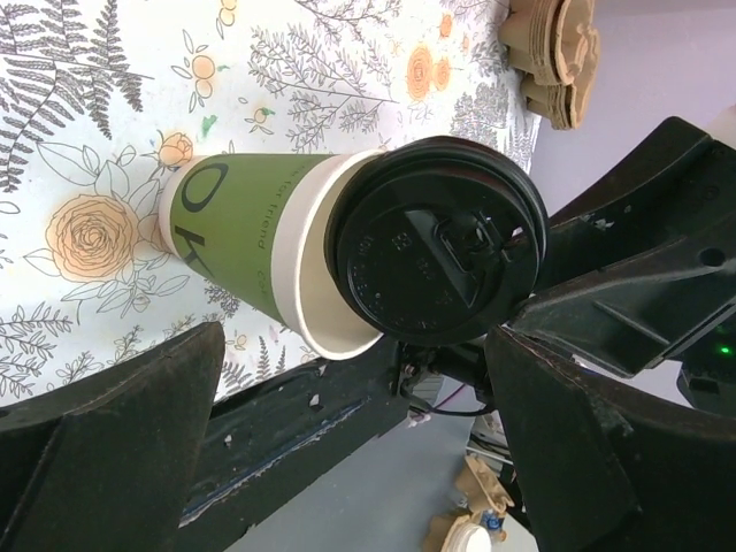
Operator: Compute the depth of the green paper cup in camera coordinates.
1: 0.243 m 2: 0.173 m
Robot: 2: 0.173 m
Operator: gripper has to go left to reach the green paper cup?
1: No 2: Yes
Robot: 2: Yes
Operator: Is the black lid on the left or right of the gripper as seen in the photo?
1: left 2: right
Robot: 2: right
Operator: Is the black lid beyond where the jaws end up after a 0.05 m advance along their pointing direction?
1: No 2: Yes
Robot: 1: No
